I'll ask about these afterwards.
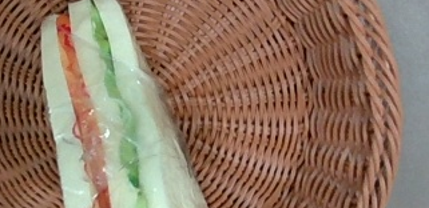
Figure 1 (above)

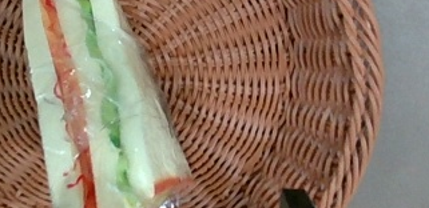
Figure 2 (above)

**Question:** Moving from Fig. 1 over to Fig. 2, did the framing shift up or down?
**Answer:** down

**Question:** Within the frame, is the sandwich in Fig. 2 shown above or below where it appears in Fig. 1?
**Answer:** above

